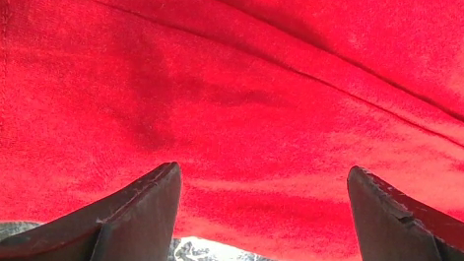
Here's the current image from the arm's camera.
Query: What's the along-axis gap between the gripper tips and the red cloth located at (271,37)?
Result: roughly 0.043 m
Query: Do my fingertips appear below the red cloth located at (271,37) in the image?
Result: yes
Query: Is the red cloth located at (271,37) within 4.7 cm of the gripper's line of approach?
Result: yes
